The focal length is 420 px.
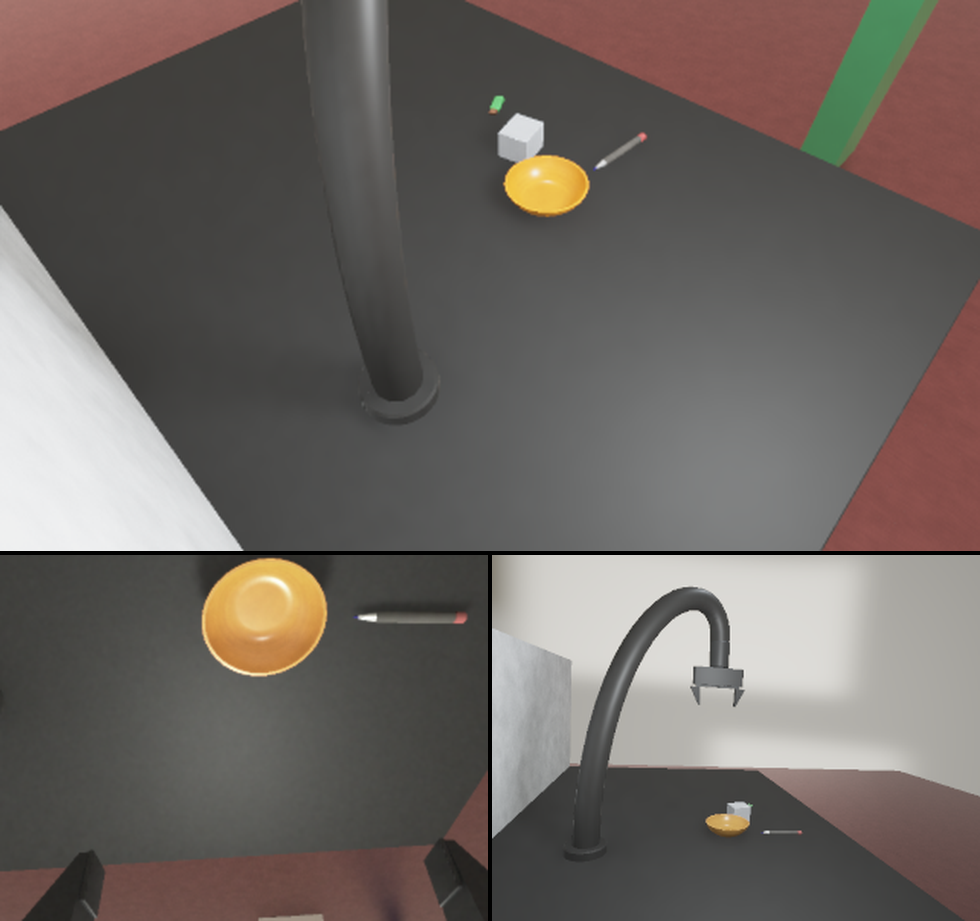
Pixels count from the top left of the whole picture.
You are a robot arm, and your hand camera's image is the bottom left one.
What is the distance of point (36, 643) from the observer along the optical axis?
44.1 centimetres

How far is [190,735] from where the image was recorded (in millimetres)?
548

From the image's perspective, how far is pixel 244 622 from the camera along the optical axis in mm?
439

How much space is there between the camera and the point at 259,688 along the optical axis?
1.654 feet

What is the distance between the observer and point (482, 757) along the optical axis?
619mm

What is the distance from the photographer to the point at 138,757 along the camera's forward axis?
1.868ft

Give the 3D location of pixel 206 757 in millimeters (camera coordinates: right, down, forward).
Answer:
(-53, 29, 579)

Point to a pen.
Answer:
(415,617)

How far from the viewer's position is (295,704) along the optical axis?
524 mm

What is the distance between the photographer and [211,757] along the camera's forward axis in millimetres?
580

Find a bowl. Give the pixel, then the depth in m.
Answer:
[264,617], 0.437 m
